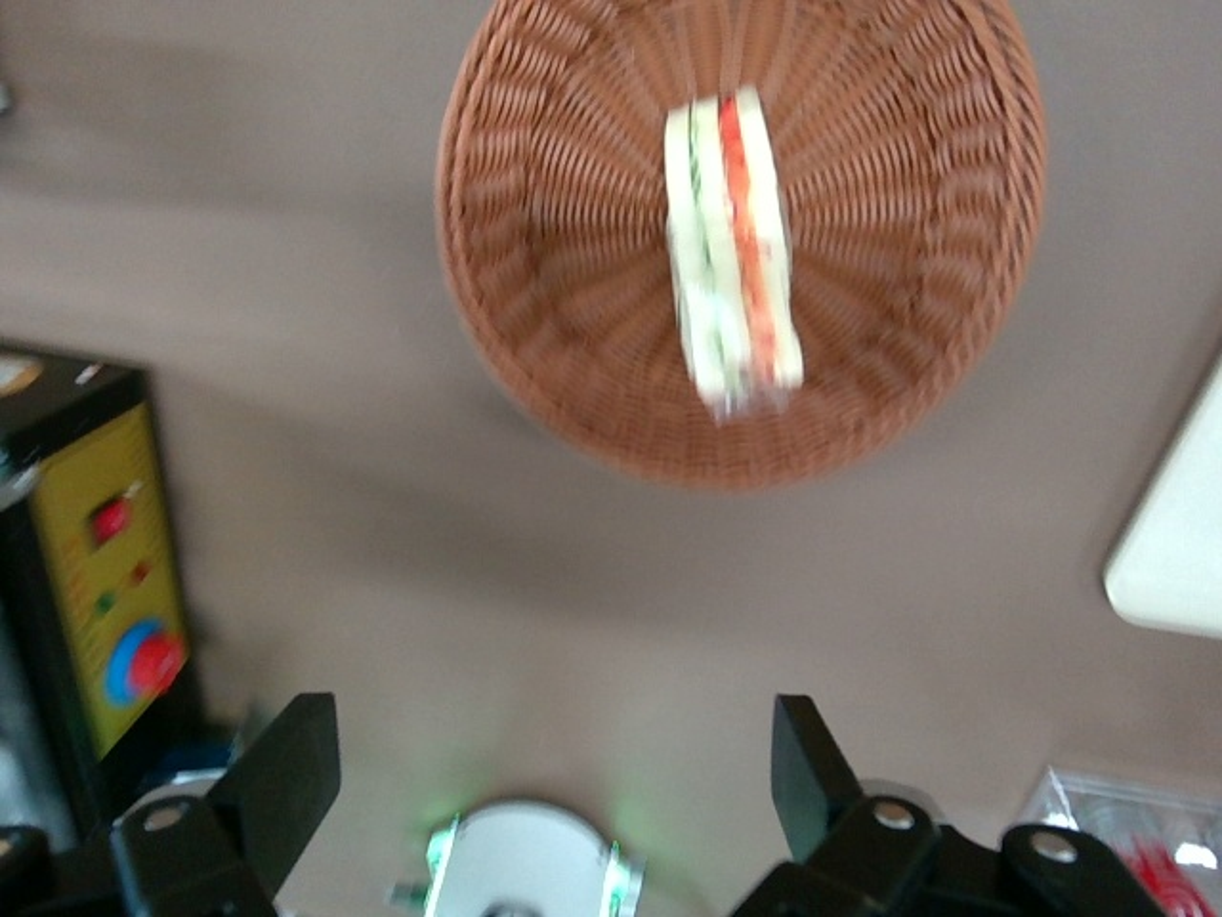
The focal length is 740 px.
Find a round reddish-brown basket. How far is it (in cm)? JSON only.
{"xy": [554, 251], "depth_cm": 42.3}
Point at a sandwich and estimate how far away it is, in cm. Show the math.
Location: (730, 251)
Edge pixels: (671, 261), (787, 248)
Size in the image = sqrt((787 - 671)^2 + (261 - 248)^2) = 117 px
Actual size ≈ 5.4 cm
Distance from the camera = focal length * actual size / size in the image = 740 * 5.4 / 117 = 34.2 cm
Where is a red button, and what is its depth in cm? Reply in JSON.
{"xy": [157, 663], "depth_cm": 52.0}
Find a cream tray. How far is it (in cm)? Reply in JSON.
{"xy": [1175, 533], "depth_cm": 47.1}
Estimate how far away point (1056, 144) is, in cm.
38.0
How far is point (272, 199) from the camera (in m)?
0.43
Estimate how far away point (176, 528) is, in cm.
54.7
